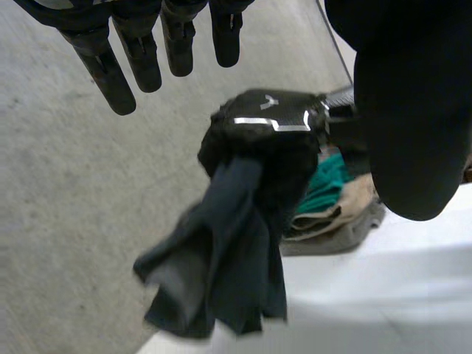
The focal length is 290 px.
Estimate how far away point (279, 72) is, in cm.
151.9
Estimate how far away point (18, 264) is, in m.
0.51
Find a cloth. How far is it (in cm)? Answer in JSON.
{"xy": [343, 239], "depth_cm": 57.1}
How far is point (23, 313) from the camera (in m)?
0.49
